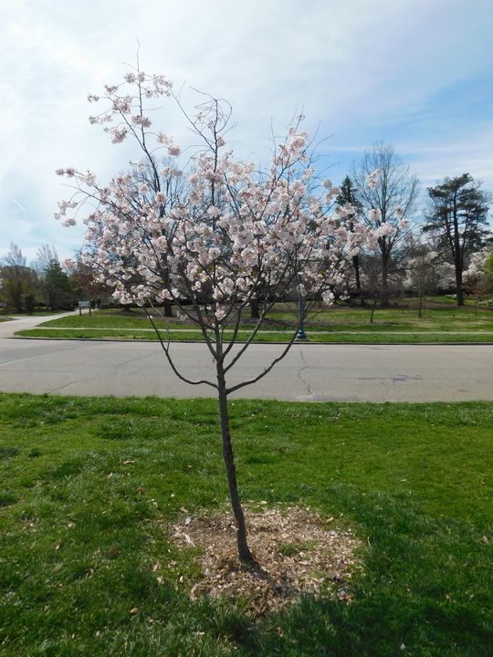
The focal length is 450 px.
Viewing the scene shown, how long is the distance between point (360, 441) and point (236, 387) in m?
2.83

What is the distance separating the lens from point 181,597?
9.39ft

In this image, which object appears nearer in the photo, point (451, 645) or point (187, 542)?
point (451, 645)

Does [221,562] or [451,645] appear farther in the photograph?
[221,562]

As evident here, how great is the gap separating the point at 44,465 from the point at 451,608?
13.1 feet

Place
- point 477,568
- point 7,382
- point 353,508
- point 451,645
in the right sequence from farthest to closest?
point 7,382, point 353,508, point 477,568, point 451,645

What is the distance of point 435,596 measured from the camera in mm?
2822

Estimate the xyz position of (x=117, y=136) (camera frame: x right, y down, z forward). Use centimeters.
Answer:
(-107, -160, 371)

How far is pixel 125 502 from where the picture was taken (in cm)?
403

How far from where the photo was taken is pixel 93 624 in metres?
2.61

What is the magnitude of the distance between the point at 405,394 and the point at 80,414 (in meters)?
6.01

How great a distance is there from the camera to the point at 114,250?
4008 mm

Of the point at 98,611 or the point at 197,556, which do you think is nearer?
the point at 98,611

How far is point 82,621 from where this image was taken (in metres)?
2.62

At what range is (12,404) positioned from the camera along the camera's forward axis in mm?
7418

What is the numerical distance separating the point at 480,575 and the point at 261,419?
4.10m

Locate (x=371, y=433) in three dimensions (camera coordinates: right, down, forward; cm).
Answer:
(168, 142, 602)

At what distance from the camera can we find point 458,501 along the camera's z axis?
402cm

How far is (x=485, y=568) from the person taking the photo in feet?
10.1

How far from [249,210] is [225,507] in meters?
2.61

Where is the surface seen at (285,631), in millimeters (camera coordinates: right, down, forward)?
(221, 1732, 2553)

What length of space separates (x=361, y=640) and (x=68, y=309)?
195 ft

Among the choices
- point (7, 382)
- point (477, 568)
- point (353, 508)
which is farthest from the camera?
point (7, 382)
